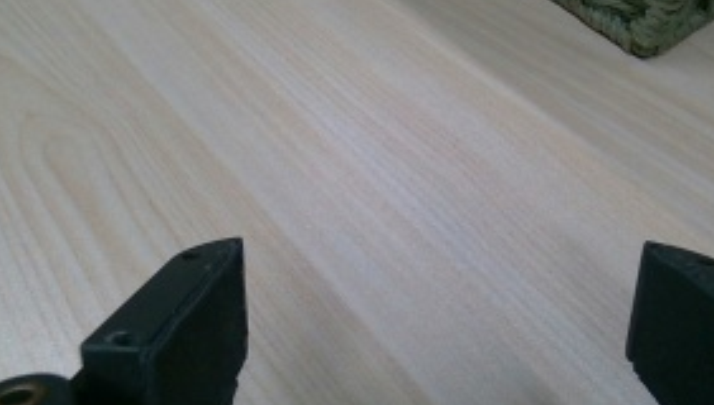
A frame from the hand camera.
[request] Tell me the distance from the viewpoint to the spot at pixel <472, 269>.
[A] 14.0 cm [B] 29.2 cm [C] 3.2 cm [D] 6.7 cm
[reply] [A] 14.0 cm
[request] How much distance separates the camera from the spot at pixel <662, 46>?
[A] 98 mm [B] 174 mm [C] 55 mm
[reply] [B] 174 mm
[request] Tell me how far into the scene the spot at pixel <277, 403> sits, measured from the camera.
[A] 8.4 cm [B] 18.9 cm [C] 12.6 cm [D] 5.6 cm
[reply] [C] 12.6 cm
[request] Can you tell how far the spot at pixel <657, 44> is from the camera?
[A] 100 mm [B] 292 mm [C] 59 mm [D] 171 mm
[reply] [D] 171 mm
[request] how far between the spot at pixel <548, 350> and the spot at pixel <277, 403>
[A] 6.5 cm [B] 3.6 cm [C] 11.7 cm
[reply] [A] 6.5 cm
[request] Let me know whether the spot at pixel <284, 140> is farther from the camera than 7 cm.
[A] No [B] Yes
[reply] [B] Yes
